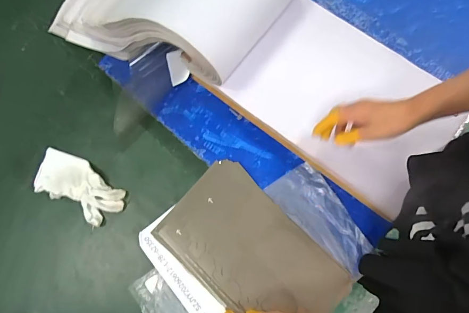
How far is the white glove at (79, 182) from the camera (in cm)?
61.4
